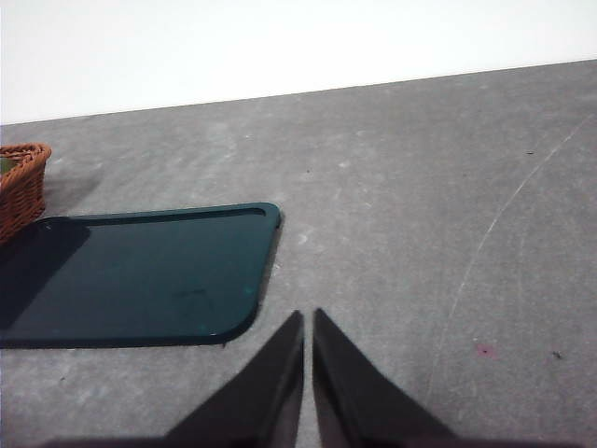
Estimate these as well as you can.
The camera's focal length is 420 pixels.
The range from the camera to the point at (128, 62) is 71.2 cm.
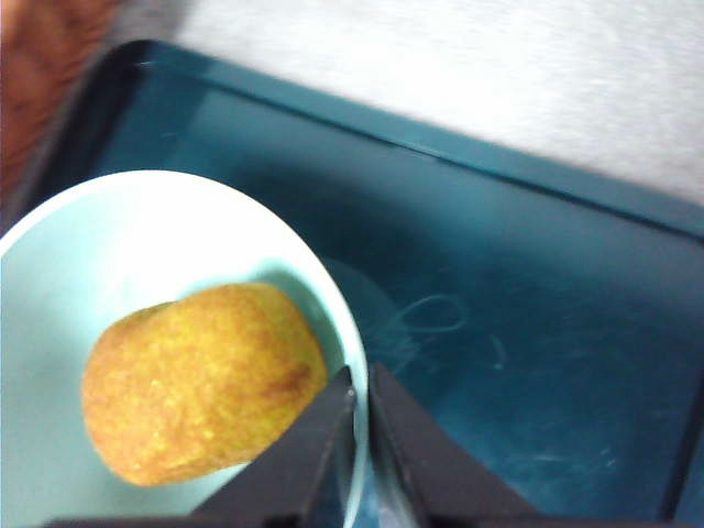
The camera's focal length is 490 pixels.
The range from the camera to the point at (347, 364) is 11.3 cm.
